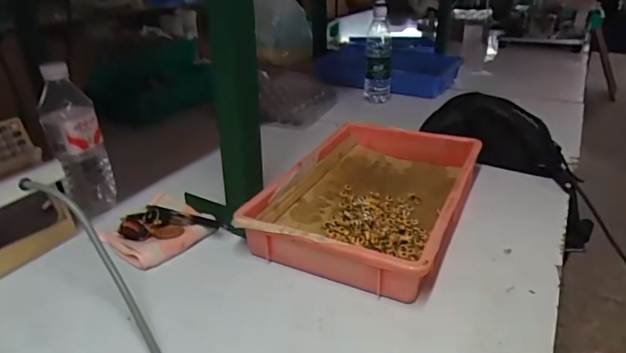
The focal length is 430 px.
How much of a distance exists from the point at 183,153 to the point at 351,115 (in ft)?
1.490

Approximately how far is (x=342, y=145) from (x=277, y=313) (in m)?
0.377

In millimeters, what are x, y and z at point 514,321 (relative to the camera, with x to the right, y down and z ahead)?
(212, 152, 456)

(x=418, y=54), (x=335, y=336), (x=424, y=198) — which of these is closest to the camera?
(x=335, y=336)

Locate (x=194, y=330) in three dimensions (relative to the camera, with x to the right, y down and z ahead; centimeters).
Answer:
(-12.4, 16.2, 45.3)

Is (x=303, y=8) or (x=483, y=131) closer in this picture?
(x=483, y=131)

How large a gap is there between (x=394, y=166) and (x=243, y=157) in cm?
29.6

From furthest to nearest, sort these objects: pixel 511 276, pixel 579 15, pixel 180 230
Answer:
pixel 579 15 > pixel 180 230 > pixel 511 276

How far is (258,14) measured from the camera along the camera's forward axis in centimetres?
130.8

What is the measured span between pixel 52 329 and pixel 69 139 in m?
0.264

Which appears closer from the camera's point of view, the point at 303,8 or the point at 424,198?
the point at 424,198

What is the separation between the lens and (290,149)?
1.010 meters

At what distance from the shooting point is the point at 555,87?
4.926ft

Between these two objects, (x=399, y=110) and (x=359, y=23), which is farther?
(x=359, y=23)

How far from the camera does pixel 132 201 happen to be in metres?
0.703

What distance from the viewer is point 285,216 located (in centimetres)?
61.9

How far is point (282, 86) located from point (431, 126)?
51.0 centimetres

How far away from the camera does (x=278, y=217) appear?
597 millimetres

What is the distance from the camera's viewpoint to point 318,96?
1065 mm

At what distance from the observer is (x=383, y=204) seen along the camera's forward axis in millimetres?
639

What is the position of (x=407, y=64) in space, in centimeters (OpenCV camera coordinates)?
(29.0, -34.3, 132.4)

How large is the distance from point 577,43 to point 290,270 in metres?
1.624

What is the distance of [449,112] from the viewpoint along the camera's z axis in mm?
762
